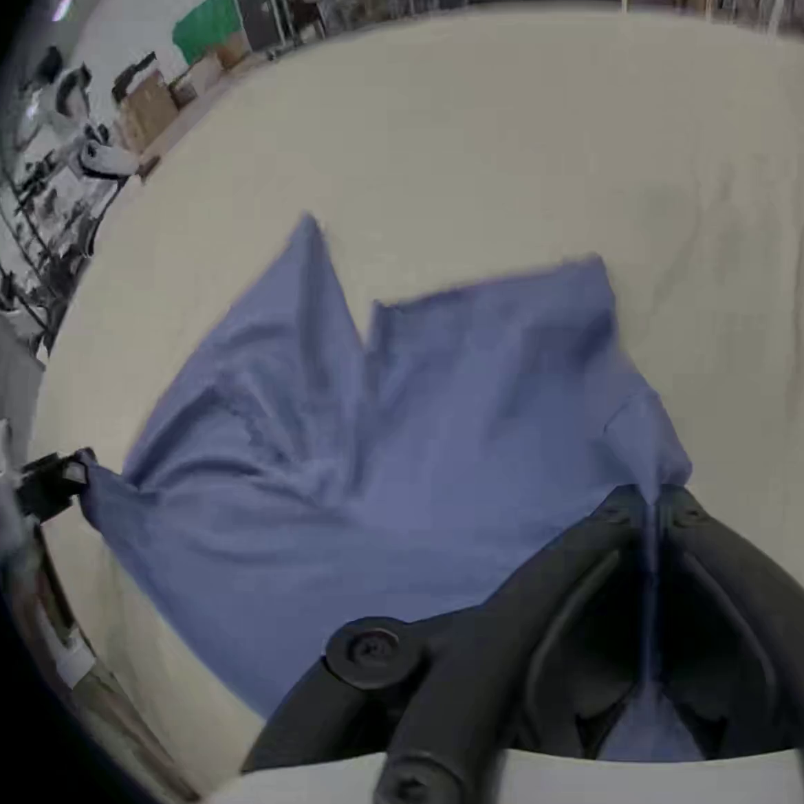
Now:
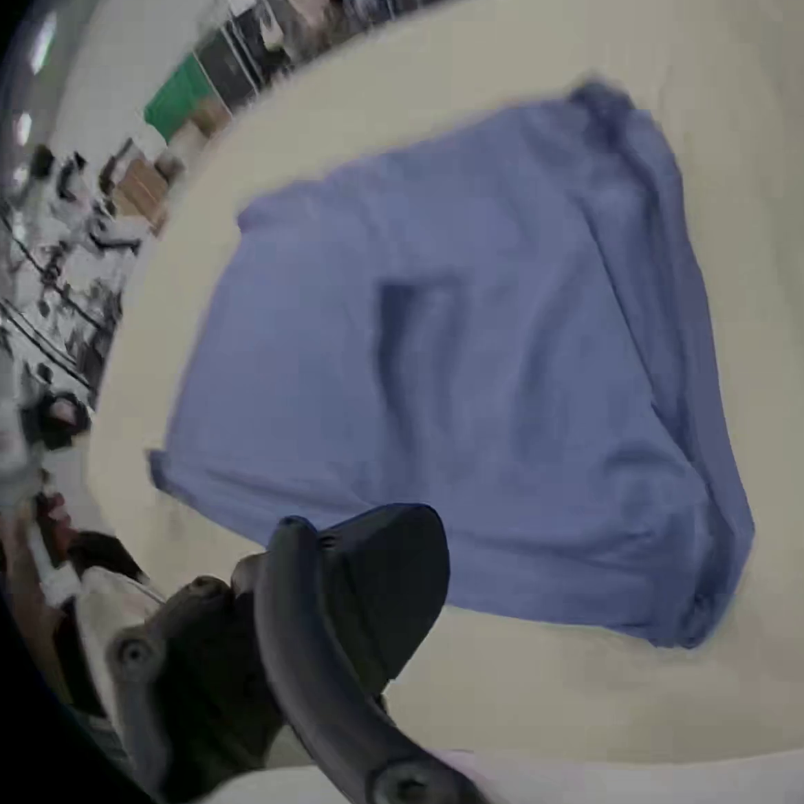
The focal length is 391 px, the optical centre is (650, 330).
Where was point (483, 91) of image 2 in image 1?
[531, 181]
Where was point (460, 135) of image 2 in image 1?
[492, 272]
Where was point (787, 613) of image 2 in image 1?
out of view
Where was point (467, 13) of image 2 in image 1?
[518, 24]
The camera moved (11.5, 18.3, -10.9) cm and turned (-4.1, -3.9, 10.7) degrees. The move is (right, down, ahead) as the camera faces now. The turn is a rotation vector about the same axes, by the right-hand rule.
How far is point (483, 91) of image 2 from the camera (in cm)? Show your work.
Match in image 1: (531, 181)
Lens distortion: too large to triangulate
Depth by eye ≈ 43.3 cm
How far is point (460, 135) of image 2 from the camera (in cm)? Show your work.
Match in image 1: (492, 272)
Lens distortion: too large to triangulate
Depth by eye ≈ 38.1 cm
